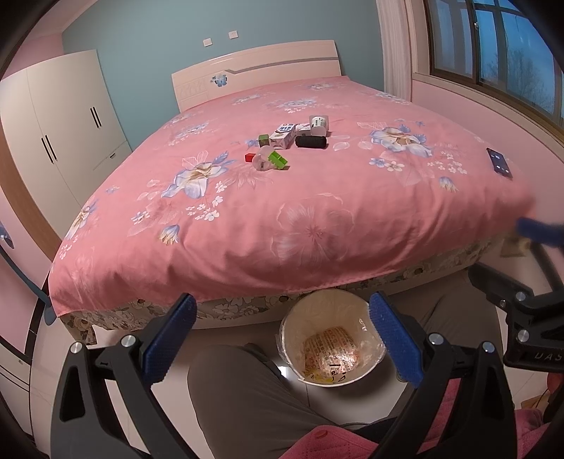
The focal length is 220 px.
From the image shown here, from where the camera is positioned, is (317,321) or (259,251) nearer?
(259,251)

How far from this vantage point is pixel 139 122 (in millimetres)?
1939

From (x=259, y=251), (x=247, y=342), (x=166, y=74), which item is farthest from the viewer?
(x=166, y=74)

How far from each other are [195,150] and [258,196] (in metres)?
0.47

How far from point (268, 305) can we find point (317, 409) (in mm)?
415

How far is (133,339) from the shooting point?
65mm

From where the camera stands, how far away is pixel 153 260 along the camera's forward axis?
37.4cm

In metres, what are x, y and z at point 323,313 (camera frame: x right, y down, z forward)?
(0.116, 0.234, 0.605)

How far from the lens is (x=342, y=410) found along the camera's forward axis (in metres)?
0.51

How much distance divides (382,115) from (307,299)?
74.0 cm

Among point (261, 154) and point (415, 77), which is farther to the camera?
point (415, 77)

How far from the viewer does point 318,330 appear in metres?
0.68

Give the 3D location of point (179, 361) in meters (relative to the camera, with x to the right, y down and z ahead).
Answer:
(-0.431, 0.521, 0.703)

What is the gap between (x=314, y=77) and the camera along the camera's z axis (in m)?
1.84

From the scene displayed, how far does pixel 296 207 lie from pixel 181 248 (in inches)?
9.07

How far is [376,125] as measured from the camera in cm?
62.9

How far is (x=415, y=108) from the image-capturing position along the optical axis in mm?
803

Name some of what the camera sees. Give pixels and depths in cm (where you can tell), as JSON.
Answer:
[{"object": "phone", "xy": [499, 161]}, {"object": "green block", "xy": [279, 160], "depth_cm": 47.6}, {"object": "white wardrobe", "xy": [63, 120]}, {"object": "black roll", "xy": [311, 142], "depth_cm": 55.5}, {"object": "white cup", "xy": [318, 124], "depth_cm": 58.7}, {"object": "pink floral bedspread", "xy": [282, 212], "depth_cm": 38.8}]
